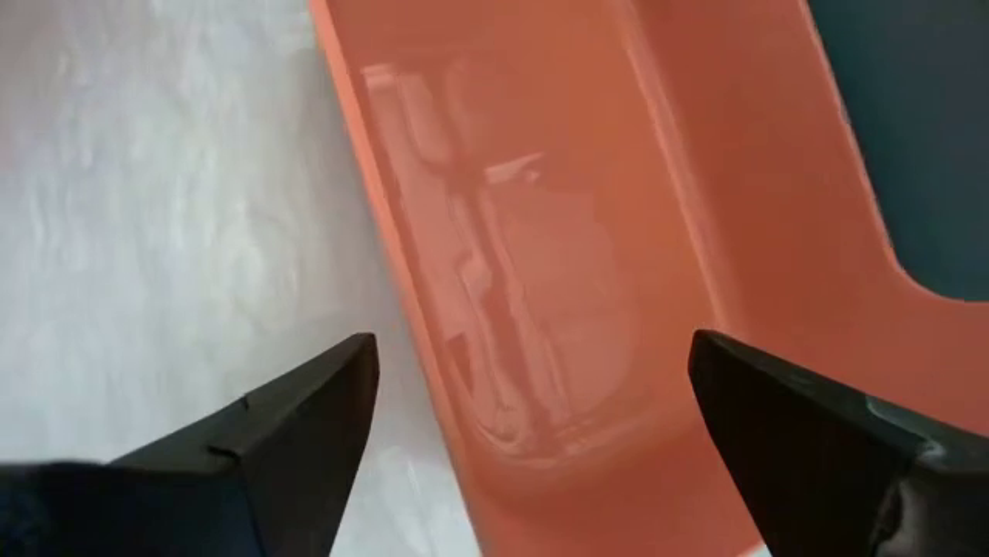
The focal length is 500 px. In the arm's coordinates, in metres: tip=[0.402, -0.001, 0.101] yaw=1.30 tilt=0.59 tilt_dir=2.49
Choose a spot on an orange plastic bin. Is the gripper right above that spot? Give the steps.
Orange plastic bin: at (620, 201)
Where the gripper would land: (461, 368)
Error right in the picture ≈ 0.072 m
Error up in the picture ≈ 0.075 m
Picture right, in the arm's axes = (cos(yaw), sin(yaw)) = (cos(1.30), sin(1.30)) = (0.267, 0.964)
Picture up, in the arm's axes = (-sin(yaw), cos(yaw)) = (-0.964, 0.267)
Move = error right · picture right + error up · picture up = 0.072 · (0.267, 0.964) + 0.075 · (-0.964, 0.267) = (-0.053, 0.089) m
Goal = tip + move = (0.402, -0.001) + (-0.053, 0.089) = (0.349, 0.088) m
Length of the move = √((-0.053)² + 0.089²) = 0.104 m
Lined up (within 0.02 m)? 0.104 ≥ 0.02, so no
